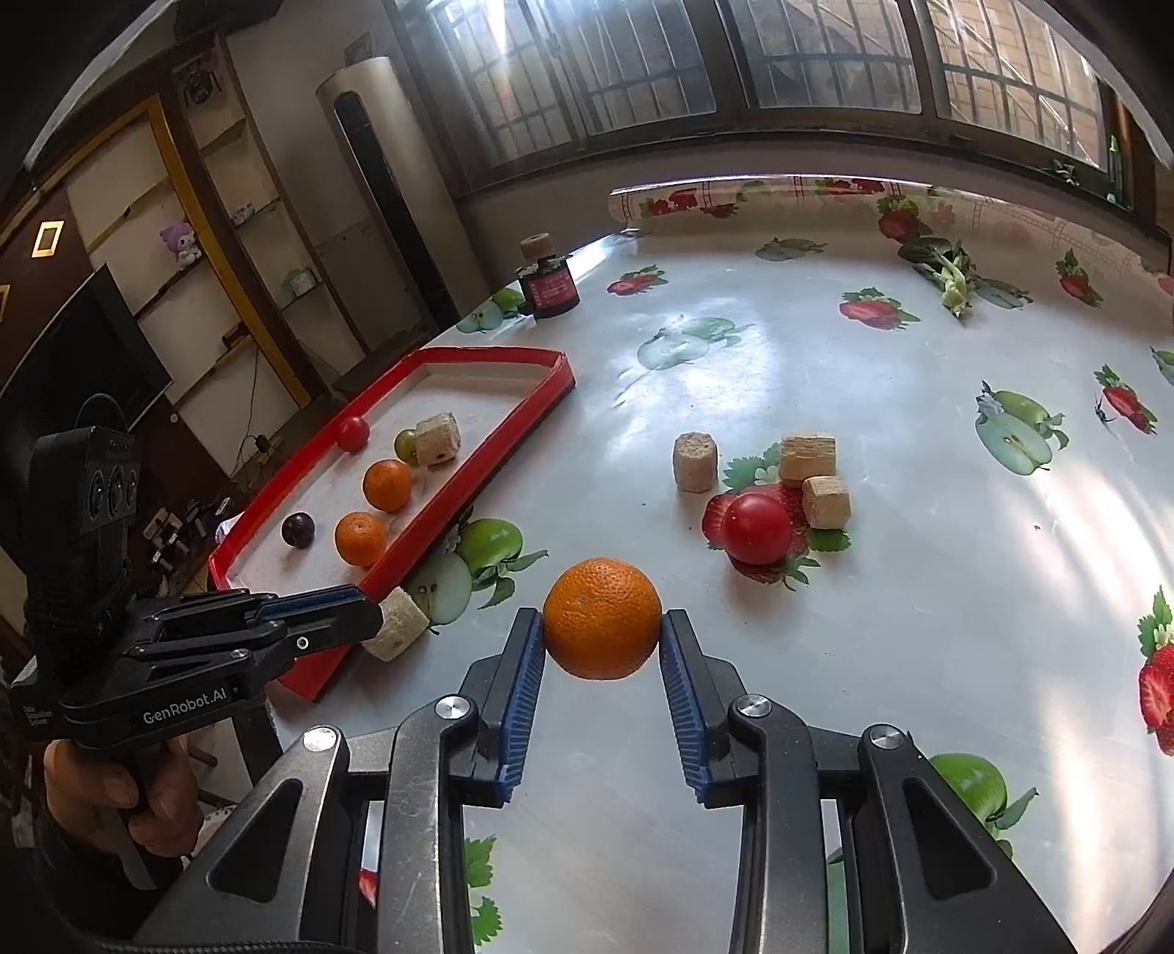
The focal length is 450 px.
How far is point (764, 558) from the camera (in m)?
0.19
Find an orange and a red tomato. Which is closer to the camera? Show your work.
Orange: pixel (601, 610), depth ≈ 11.3 cm
Red tomato: pixel (756, 525), depth ≈ 18.7 cm
Compare the depths: 11.3 < 18.7
Closer: orange
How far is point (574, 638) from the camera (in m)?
0.11
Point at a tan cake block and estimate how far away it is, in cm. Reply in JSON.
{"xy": [825, 494], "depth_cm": 18.7}
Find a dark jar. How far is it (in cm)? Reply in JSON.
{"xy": [548, 286], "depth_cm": 44.6}
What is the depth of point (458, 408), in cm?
37.1
